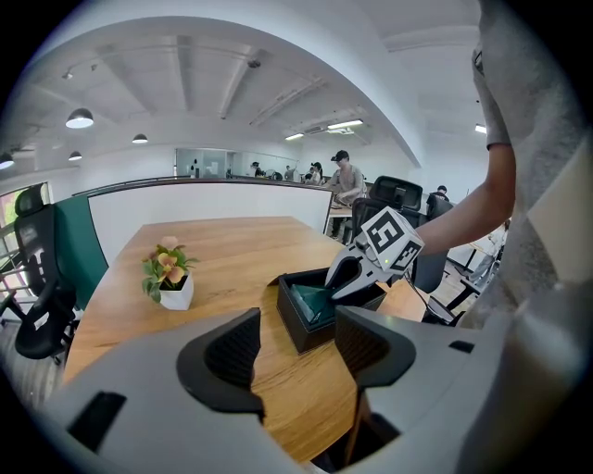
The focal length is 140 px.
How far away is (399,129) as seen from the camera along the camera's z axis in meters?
1.64

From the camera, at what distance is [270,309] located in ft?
0.99

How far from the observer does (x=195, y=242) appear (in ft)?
1.69

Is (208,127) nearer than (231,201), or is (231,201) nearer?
(231,201)

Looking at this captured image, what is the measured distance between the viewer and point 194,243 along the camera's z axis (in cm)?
50.3

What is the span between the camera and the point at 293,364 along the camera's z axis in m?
0.19

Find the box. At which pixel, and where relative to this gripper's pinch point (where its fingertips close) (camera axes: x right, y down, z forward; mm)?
[298,330], offset (-4, 98, 96)

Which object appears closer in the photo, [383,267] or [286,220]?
[383,267]

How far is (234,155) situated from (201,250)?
596.1 centimetres

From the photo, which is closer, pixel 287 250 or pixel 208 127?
pixel 287 250

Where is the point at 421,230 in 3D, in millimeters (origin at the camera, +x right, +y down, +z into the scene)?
(244, -15, 220)

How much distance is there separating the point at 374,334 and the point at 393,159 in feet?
16.42

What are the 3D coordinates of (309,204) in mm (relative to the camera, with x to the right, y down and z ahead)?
(118, -303, 1205)

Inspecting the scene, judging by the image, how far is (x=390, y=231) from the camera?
0.612 feet

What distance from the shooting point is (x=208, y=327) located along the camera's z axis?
7.0cm

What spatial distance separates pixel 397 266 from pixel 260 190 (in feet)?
2.99

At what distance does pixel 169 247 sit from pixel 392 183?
103.8 centimetres

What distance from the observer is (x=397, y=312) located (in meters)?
0.33
